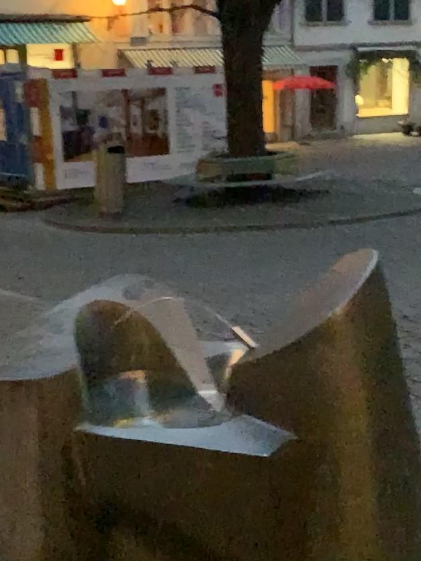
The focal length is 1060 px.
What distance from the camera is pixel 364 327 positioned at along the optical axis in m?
2.59

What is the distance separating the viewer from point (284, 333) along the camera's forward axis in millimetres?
2685

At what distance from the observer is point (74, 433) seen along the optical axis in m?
2.70

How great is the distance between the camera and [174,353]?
3121mm

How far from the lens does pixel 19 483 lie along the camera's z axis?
2.70m

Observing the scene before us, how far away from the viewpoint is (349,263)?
8.47ft

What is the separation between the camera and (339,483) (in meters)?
2.51

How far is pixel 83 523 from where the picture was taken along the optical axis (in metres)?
2.75

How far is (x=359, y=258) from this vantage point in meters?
2.59
